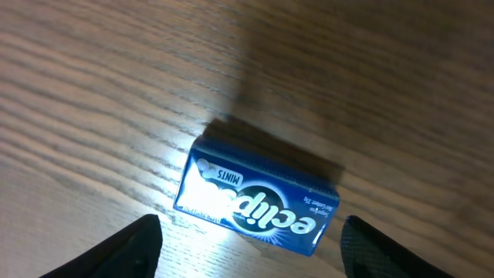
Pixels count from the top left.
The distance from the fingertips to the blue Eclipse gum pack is 28 mm.
